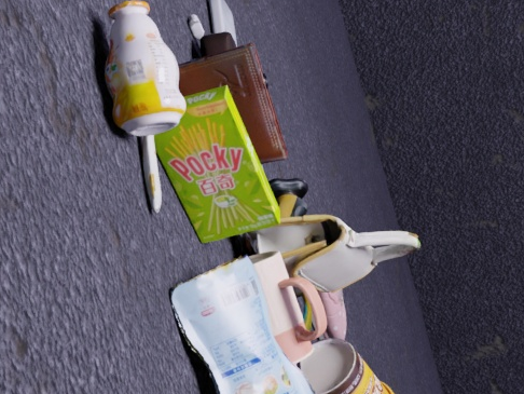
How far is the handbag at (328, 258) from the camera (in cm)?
111.4
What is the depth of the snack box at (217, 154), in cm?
94.5
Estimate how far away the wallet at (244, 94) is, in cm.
101.0
